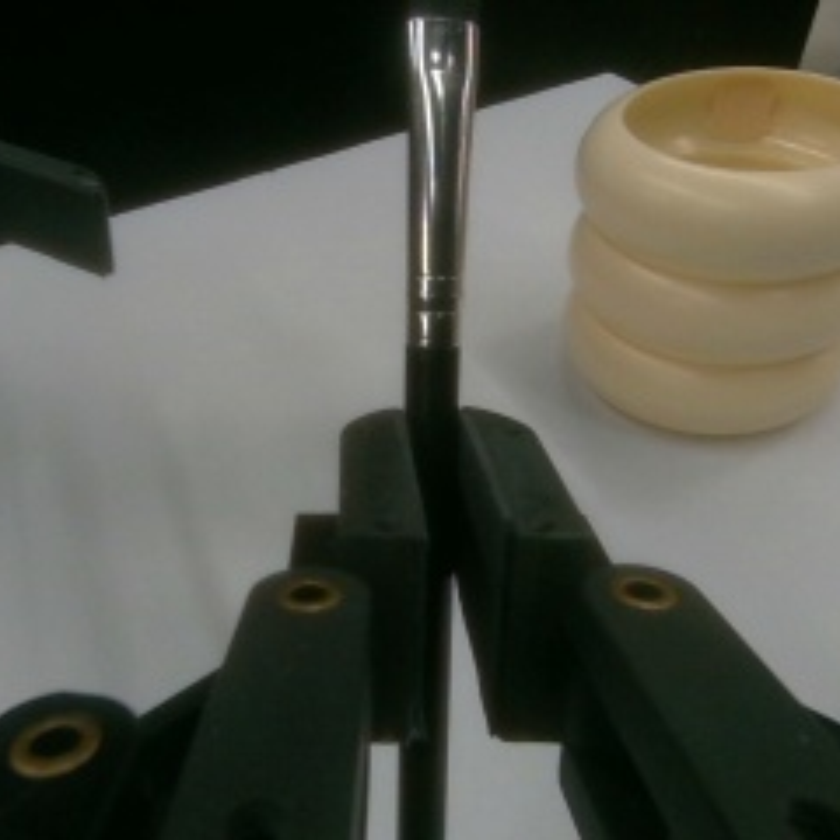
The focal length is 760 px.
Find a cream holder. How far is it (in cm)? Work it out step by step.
Pixel: (673, 323)
Endpoints: (731, 432), (761, 69)
Size in pixels = √((761 − 731)² + (432 − 69)²) = 364 px
Physical size ≈ 12.8 cm
Distance = focal length × physical size / size in pixels = 760 × 12.8 / 364 = 26.7 cm
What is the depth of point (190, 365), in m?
0.340
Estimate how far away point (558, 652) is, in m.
0.075
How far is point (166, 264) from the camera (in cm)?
40.5
